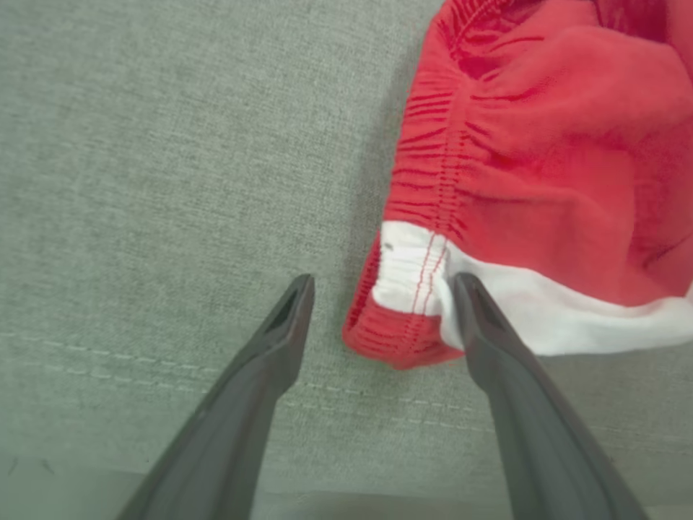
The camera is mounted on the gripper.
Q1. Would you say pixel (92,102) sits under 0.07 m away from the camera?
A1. No.

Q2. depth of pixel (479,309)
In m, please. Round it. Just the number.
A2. 0.09

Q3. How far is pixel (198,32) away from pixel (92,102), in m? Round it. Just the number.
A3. 0.04

